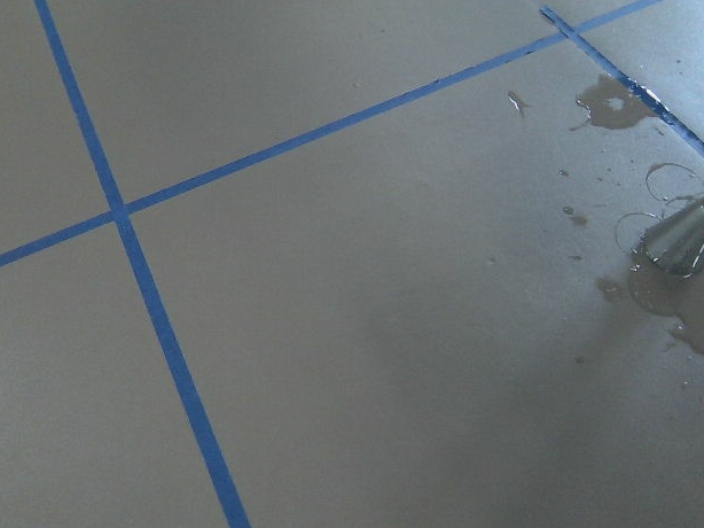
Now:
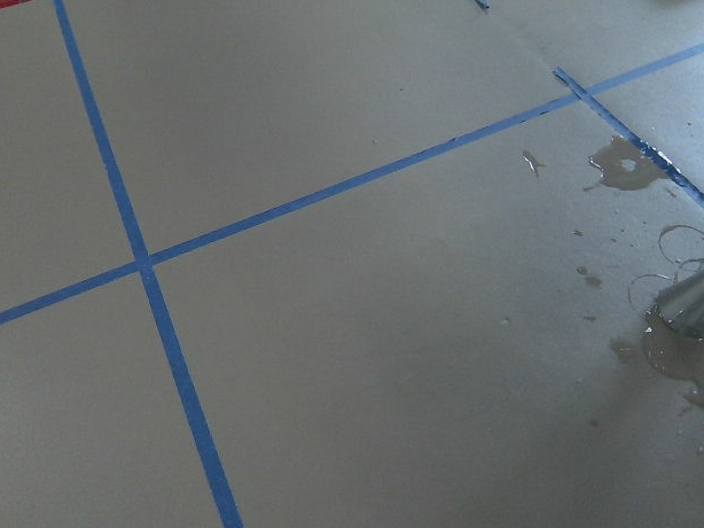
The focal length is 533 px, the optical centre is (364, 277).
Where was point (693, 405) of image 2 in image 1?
[678, 341]
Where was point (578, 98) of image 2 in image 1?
[565, 36]
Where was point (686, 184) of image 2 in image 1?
[674, 122]
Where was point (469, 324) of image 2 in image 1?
[453, 266]
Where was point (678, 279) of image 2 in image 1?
[664, 217]
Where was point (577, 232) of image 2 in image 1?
[563, 172]
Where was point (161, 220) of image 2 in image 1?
[135, 169]
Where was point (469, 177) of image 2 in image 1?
[453, 119]
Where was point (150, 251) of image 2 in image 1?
[126, 201]
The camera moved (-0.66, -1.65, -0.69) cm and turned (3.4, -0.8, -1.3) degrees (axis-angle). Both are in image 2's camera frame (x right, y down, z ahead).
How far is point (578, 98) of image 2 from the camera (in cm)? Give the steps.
In image 1: (565, 36)
Lens distortion: small
Corrected for the turn = (565, 36) rotated by (-3.4, 0.8, 1.3) degrees = (574, 77)
Parallax in y = 77 − 98 = -21 px
Pixels from centre = 77 − 277 = -200 px
Depth = (focal length × move down − pixels from centre × move ahead) / parallax = (533 × (-1.65) − (-200) × (-0.69)) / (-21) = (-879.45 − 138) / (-21) = -1017.45 / (-21) = 48.5 cm
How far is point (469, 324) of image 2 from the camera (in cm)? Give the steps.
In image 1: (453, 266)
Lens distortion: small
Corrected for the turn = (453, 266) rotated by (-3.4, 0.8, 1.3) degrees = (461, 300)
Parallax in y = 300 − 324 = -24 px
Pixels from centre = 300 − 277 = 23 px
Depth = (focal length × move down − pixels from centre × move ahead) / parallax = (533 × (-1.65) − 23 × (-0.69)) / (-24) = (-879.45 − (-15.87)) / (-24) = -863.58 / (-24) = 36.0 cm
